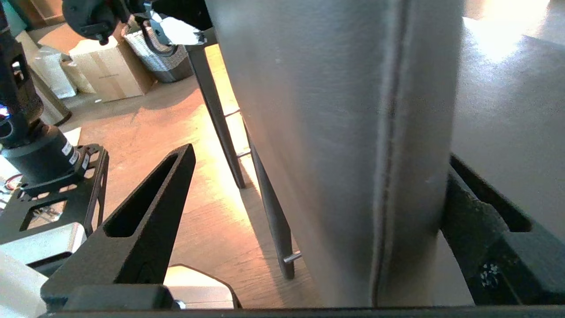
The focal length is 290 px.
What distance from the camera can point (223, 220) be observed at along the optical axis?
1008 mm

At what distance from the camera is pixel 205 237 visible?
97.2 centimetres

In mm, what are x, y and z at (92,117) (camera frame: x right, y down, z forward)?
(-1135, -256, 1653)

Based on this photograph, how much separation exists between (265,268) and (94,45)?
1578mm

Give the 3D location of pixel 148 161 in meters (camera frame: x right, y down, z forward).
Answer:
(-0.627, 0.005, 1.296)

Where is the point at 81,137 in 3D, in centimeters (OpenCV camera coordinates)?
(-110.7, -12.9, 152.7)

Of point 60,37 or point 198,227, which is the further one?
point 60,37

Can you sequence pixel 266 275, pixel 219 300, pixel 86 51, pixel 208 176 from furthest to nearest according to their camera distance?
1. pixel 86 51
2. pixel 208 176
3. pixel 266 275
4. pixel 219 300

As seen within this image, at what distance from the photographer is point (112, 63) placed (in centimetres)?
158.5

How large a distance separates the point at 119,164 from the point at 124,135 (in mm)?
227

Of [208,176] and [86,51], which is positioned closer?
[208,176]

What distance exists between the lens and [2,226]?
43.9 centimetres

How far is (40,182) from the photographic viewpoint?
0.49m

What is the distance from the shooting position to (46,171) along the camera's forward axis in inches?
19.20

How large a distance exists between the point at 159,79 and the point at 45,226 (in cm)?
153.4

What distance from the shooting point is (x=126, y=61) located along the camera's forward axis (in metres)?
1.59

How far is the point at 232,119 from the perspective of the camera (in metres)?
1.39

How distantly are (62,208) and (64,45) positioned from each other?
5.659ft

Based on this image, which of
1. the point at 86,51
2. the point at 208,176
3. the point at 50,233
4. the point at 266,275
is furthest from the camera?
the point at 86,51

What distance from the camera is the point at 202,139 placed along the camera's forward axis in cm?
134.0

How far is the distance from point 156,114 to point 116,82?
36.4cm

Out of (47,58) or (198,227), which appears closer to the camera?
(198,227)

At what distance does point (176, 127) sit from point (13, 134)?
1016mm
